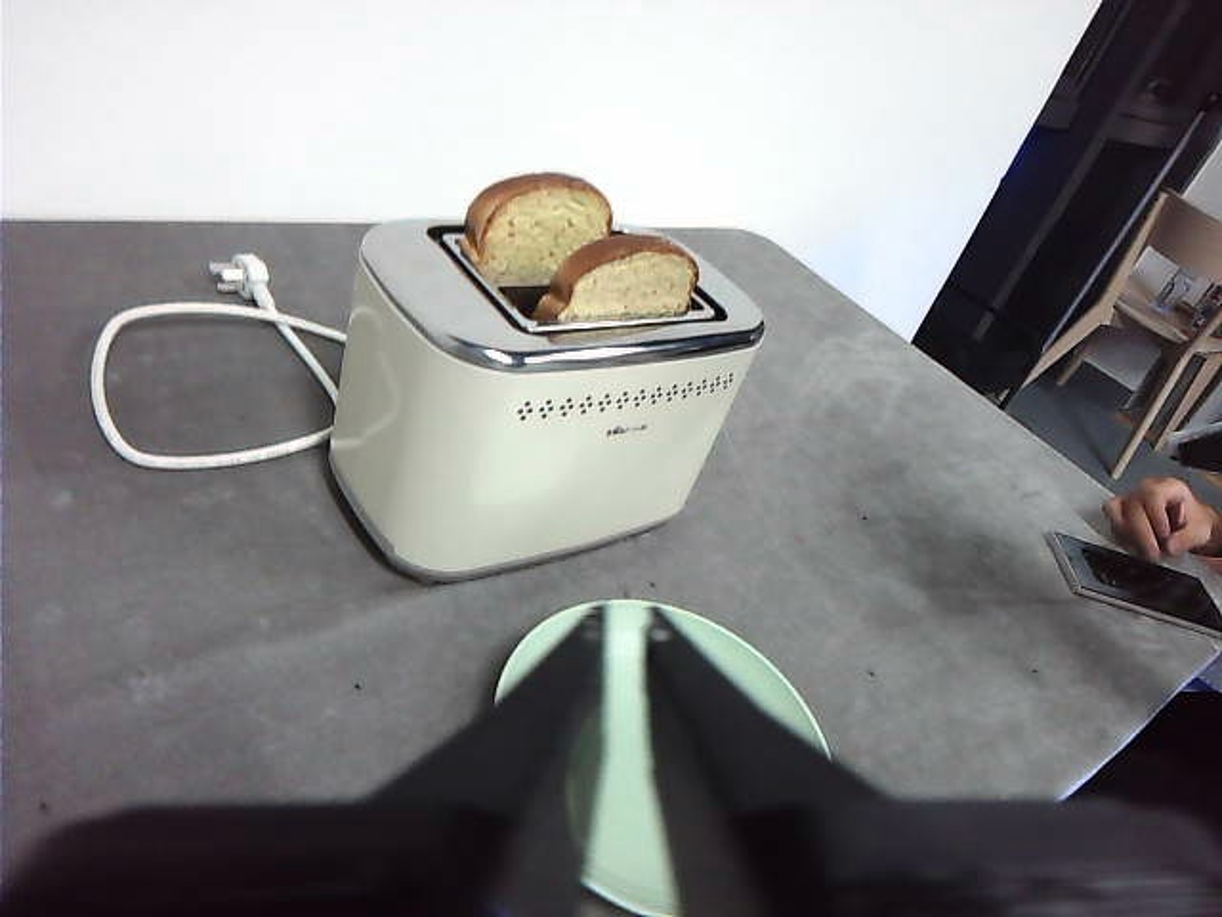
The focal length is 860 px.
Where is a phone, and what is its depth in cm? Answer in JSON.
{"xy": [1133, 583], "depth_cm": 80.8}
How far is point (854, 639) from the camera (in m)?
0.631
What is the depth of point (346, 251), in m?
0.849
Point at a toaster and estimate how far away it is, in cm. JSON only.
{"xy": [535, 411], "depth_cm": 46.7}
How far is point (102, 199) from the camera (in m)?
0.750
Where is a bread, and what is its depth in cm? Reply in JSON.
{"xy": [619, 285], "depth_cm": 48.4}
